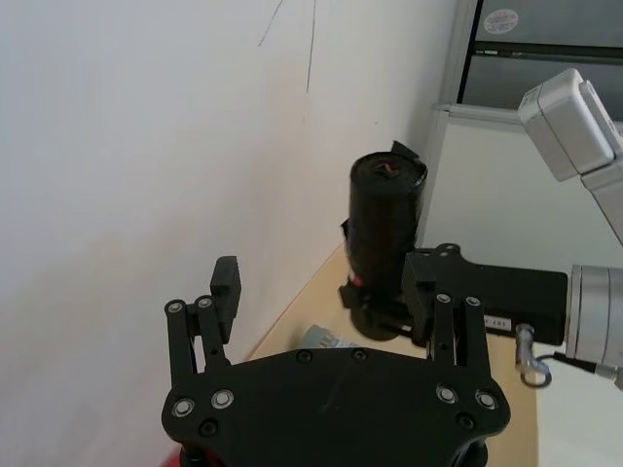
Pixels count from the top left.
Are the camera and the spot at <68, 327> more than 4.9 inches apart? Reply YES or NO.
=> YES
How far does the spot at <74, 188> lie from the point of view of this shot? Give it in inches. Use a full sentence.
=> Judging by eye, the spot at <74, 188> is 7.1 inches from the camera.
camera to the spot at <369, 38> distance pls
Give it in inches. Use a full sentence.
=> The spot at <369, 38> sits 18.9 inches from the camera.
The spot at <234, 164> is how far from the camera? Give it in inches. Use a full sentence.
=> From the viewpoint of this photo, the spot at <234, 164> is 11.8 inches away.
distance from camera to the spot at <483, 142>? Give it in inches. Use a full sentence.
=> Relative to the camera, the spot at <483, 142> sits at a depth of 34.1 inches.
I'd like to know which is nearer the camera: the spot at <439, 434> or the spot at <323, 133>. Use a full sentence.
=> From the camera's viewpoint, the closer of the spot at <439, 434> and the spot at <323, 133> is the spot at <439, 434>.
